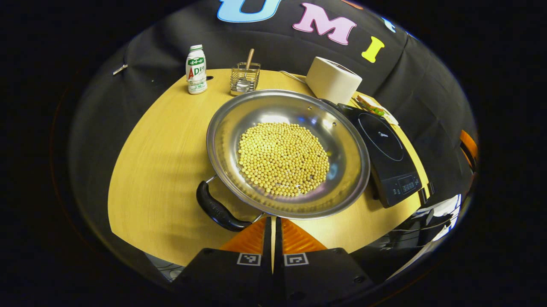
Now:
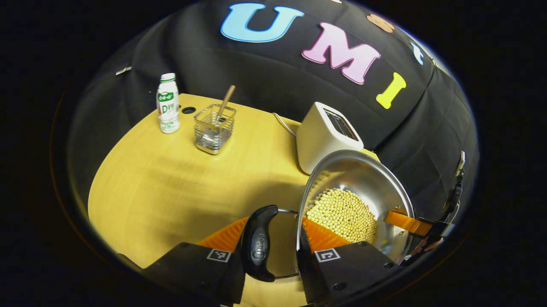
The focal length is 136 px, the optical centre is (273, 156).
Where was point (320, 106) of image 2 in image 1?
[321, 58]
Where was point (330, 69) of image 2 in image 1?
[318, 35]
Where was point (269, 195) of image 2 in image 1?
hidden
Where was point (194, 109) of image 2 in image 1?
[211, 77]
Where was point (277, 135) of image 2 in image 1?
[291, 84]
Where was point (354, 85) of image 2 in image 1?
[341, 46]
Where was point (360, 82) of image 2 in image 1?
[345, 43]
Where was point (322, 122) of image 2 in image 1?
[326, 65]
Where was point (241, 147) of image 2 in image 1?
hidden
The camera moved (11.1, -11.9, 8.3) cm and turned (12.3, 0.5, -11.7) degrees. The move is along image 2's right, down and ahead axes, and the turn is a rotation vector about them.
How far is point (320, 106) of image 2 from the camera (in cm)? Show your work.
Match in image 1: (321, 58)
Lens distortion: too large to triangulate
Estimated depth ≈ 38.1 cm
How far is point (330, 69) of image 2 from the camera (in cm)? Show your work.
Match in image 1: (318, 35)
Lens distortion: too large to triangulate
Estimated depth ≈ 46.0 cm
